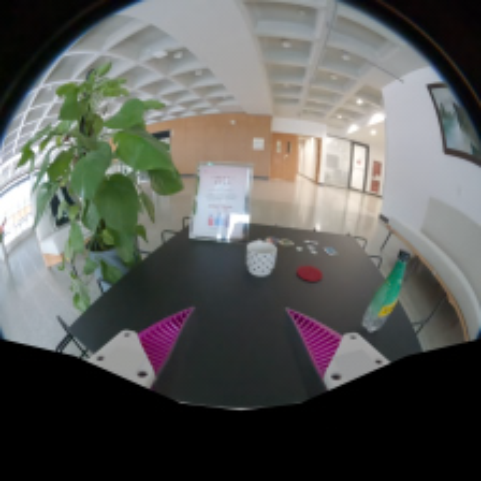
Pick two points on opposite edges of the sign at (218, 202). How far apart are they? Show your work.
Real size ≈ 21.8 cm
Edges: (196, 200), (247, 205)
Apparent size = sqrt((247 - 196)^2 + (205 - 200)^2) = 51 px
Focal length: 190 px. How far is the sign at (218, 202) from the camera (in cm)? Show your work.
Distance from the camera = focal length * real size / apparent size = 190 * 21.8 / 51 = 81.2 cm
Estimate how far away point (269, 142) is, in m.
6.314
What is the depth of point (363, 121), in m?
4.139
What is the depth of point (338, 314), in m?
0.403
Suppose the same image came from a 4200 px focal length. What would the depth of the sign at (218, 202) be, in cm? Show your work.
Distance from the camera = focal length * real size / apparent size = 4200 * 21.8 / 51 = 1795.3 cm
